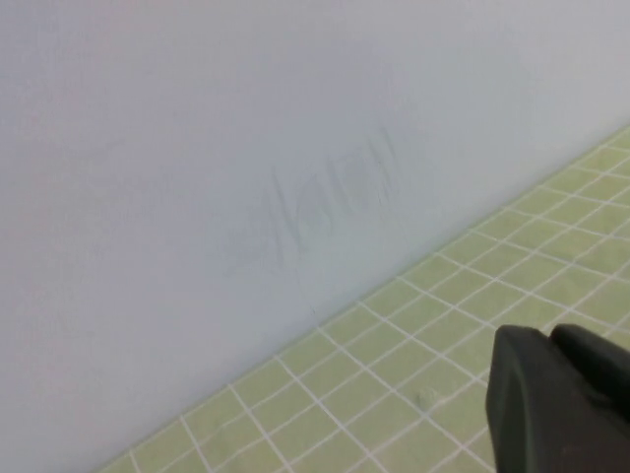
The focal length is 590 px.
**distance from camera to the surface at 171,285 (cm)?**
50.4 centimeters or so.

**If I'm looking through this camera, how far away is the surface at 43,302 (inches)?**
18.2 inches from the camera.

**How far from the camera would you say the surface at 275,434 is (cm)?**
46.3 centimeters or so.

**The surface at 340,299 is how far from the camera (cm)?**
That's 58.4 centimeters.

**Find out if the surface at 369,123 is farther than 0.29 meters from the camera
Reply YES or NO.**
YES.

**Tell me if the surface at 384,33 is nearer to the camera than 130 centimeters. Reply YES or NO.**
YES.

